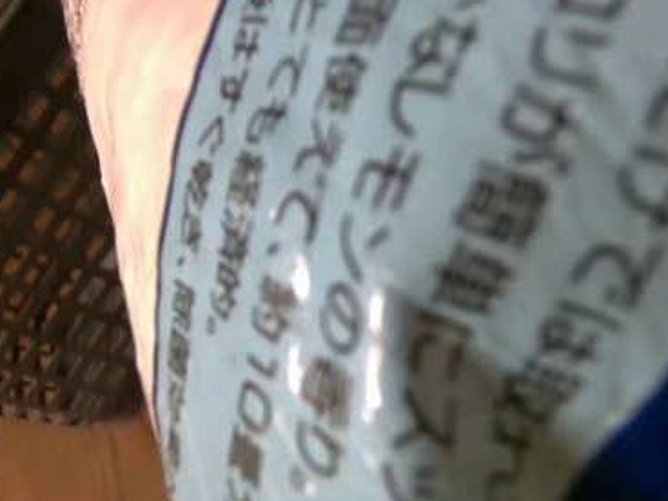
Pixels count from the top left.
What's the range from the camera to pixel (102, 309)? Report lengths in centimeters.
51.2 centimeters.

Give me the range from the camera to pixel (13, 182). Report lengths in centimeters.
43.0 centimeters.

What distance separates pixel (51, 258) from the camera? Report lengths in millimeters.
469 millimeters.

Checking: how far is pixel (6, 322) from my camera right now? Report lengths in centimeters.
46.8 centimeters.

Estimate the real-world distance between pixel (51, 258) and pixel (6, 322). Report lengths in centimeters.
6.3 centimeters.

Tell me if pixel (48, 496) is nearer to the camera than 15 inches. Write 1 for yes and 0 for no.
0

